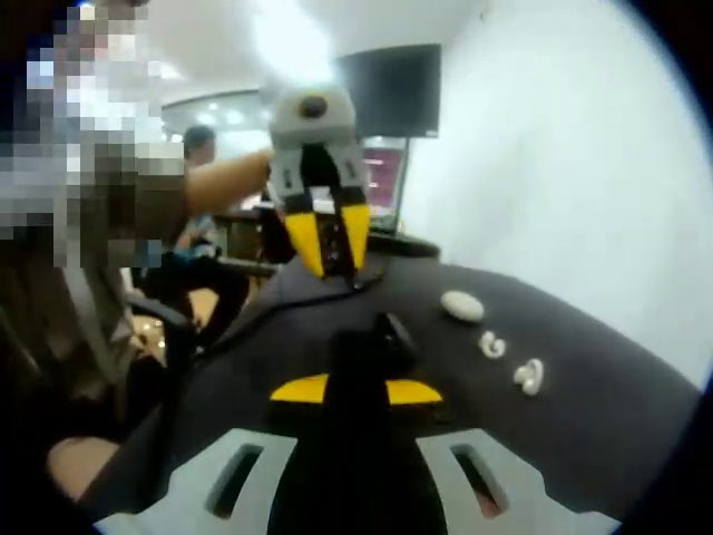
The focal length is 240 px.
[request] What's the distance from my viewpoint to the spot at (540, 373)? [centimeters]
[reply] Around 12.4 cm.
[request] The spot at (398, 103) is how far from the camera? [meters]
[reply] Around 0.597 m.
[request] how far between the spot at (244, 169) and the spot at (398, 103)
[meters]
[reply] Around 0.588 m.
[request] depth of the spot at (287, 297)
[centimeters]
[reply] Around 27.1 cm.
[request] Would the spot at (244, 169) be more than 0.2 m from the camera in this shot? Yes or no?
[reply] Yes.
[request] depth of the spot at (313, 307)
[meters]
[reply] Around 0.255 m.
